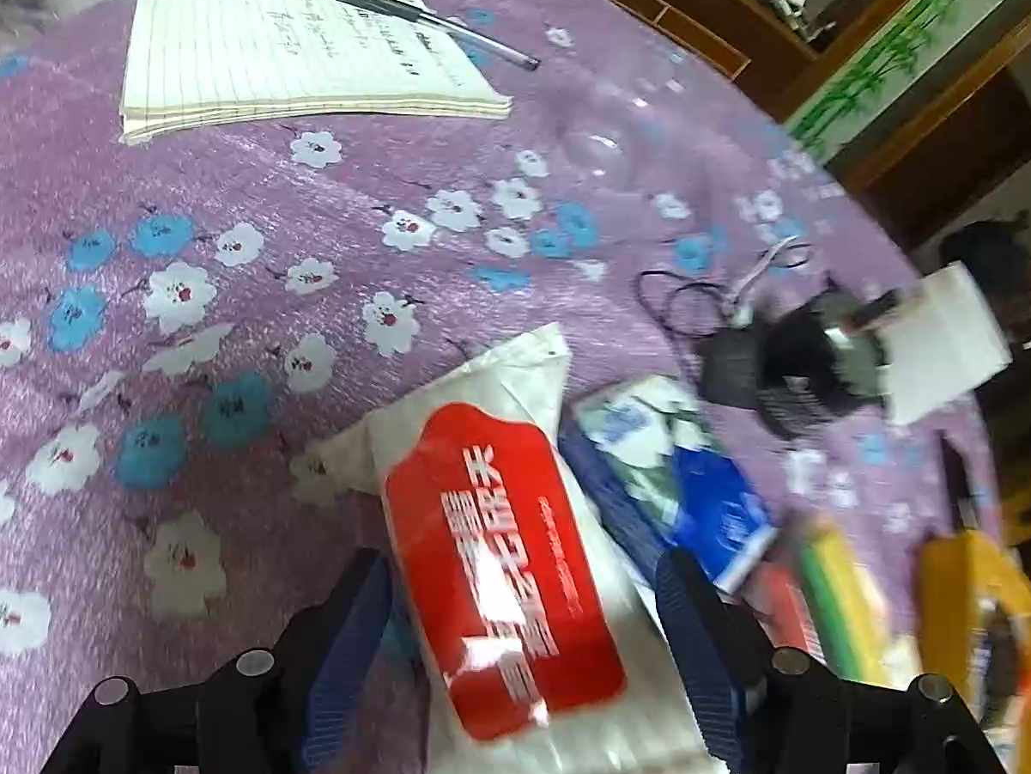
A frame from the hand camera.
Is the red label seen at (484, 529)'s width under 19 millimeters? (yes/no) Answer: No.
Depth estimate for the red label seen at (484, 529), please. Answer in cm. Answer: About 11.3 centimeters.
